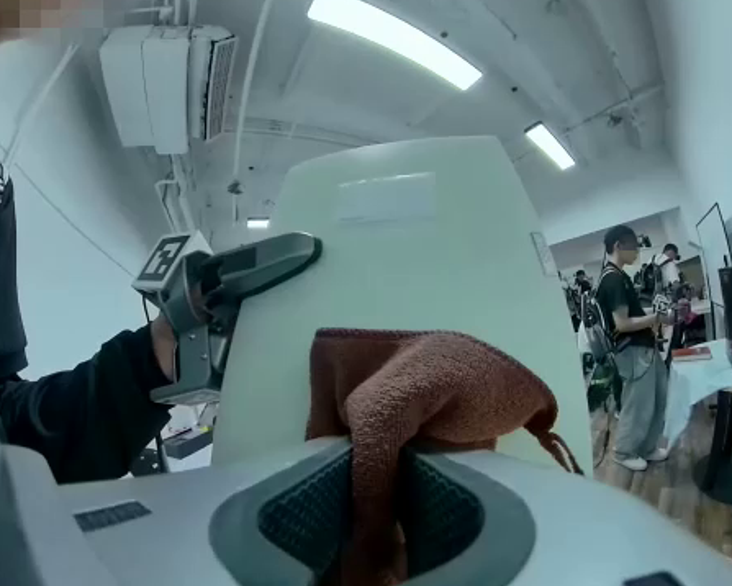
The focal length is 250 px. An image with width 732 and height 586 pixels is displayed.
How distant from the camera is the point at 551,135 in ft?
6.203

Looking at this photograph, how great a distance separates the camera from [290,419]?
14.4cm

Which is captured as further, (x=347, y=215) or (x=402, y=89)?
(x=402, y=89)

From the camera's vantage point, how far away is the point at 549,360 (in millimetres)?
118

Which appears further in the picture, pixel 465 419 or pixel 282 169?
pixel 282 169

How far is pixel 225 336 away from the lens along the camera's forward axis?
18.7 cm

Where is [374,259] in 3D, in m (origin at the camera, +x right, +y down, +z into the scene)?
(0.006, -0.024, 0.178)

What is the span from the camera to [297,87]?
6.427 ft

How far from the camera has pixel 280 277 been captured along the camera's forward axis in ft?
0.606

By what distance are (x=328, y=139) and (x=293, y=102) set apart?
618mm

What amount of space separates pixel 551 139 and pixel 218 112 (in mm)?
3003

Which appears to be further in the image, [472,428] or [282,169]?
[282,169]

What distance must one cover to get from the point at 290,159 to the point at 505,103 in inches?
107.65

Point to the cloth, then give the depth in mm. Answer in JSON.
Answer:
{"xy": [416, 388], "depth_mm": 86}

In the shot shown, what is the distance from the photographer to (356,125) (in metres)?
2.575

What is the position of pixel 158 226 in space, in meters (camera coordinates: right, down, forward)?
(-2.899, -0.965, 2.877)

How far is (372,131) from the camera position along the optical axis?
2707 millimetres

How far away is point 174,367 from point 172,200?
9.236 ft
